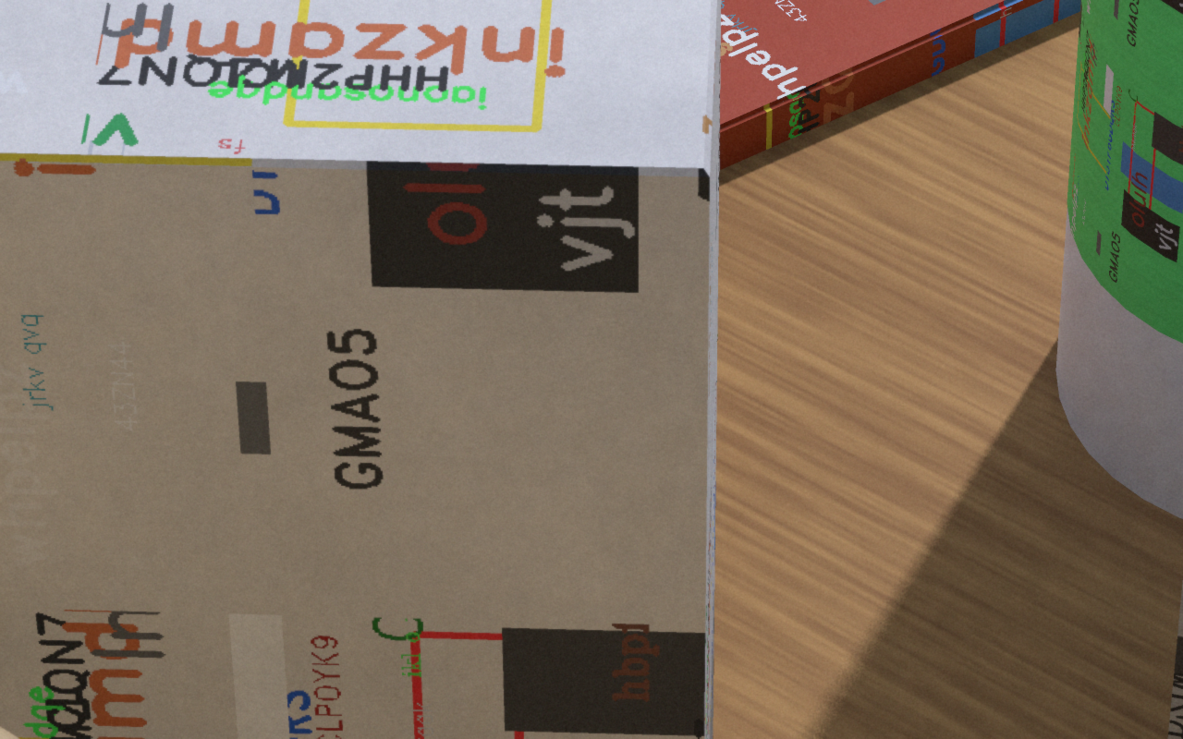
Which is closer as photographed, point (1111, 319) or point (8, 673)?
point (8, 673)

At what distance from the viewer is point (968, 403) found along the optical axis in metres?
0.948

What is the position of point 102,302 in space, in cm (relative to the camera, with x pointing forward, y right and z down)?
(66.9, -6.3, -0.9)

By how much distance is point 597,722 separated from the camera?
71.7 cm

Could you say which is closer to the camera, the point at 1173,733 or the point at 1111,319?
the point at 1173,733

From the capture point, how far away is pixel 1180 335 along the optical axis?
899 millimetres

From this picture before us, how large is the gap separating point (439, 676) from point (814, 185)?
0.985ft

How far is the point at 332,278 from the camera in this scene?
2.182 feet

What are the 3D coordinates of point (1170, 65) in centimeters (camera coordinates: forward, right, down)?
(86.5, 9.6, -5.1)

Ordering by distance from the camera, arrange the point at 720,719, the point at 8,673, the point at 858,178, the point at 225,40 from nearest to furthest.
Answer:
1. the point at 225,40
2. the point at 8,673
3. the point at 720,719
4. the point at 858,178

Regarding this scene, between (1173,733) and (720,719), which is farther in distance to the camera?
(720,719)

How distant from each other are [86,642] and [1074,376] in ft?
0.904

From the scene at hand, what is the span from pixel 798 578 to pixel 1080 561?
5.0 cm

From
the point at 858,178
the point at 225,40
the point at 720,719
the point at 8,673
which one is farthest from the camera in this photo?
the point at 858,178

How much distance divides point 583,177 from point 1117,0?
0.787ft

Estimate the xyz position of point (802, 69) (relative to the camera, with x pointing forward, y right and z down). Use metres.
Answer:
(1.005, 0.041, -0.058)

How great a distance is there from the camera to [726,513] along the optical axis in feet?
3.041

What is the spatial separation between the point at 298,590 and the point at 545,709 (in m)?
0.040

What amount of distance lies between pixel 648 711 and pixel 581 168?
0.096 meters

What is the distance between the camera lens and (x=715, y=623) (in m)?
0.906

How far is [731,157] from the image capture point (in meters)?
0.998

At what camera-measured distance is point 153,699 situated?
2.354 feet

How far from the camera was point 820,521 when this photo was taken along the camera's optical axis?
3.035 ft
